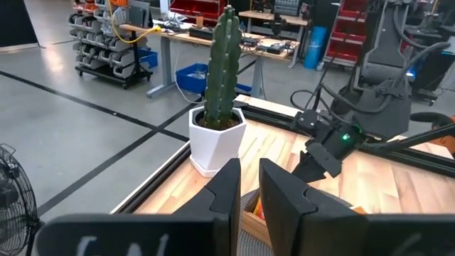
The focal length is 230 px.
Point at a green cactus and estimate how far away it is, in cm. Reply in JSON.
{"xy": [225, 50], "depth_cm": 42.9}
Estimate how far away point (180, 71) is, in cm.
305.0
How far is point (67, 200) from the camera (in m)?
1.458
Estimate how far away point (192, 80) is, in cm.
291.3
